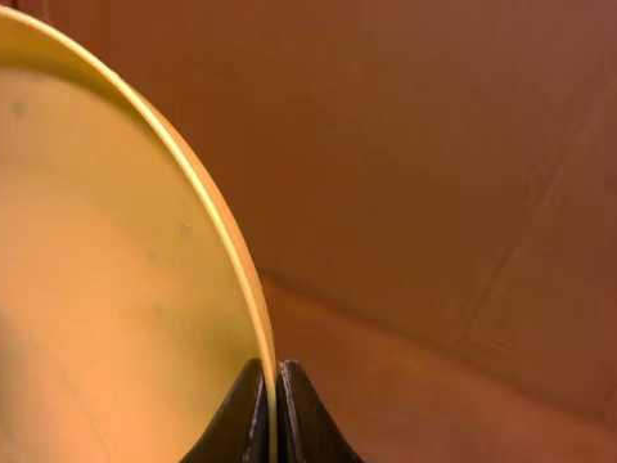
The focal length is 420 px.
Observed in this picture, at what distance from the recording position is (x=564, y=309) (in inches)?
16.94

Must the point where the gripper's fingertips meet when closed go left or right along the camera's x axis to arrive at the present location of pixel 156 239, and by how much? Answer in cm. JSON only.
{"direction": "left", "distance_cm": 3.4}

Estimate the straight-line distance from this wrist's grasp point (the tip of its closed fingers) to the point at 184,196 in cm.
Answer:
5.1

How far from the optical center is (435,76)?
1.242ft

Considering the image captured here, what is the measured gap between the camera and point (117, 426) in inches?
5.01

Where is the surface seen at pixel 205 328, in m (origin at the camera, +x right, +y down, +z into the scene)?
(-0.028, 0.026, 0.111)

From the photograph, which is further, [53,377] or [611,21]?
[611,21]

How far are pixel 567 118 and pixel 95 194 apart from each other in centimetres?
37.3

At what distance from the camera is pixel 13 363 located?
0.140m

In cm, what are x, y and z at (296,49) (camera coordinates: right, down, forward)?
(-1.3, -18.0, 41.2)

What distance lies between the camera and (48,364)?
135 millimetres

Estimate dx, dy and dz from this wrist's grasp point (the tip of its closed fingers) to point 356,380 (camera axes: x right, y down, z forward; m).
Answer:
(0.056, 0.115, 0.332)

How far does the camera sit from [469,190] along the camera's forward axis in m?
0.412

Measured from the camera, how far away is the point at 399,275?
0.483 m

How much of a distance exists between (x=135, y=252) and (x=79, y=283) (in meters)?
0.027

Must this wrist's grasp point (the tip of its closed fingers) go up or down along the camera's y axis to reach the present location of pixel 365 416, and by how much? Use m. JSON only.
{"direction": "down", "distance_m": 0.137}

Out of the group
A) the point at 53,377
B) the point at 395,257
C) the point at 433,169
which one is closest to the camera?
the point at 53,377

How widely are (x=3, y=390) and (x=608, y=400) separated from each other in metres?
0.537

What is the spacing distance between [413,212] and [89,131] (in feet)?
1.217

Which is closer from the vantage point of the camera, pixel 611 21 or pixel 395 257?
pixel 611 21

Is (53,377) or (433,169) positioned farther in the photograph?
(433,169)

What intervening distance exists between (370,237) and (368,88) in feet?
0.526

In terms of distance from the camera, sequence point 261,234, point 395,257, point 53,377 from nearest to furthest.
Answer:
point 53,377 → point 395,257 → point 261,234

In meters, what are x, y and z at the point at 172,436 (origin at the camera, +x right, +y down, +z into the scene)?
(-0.041, 0.061, 0.121)

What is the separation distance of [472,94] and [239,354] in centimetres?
34.6

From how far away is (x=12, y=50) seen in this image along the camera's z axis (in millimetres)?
107

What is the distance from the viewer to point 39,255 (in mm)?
130
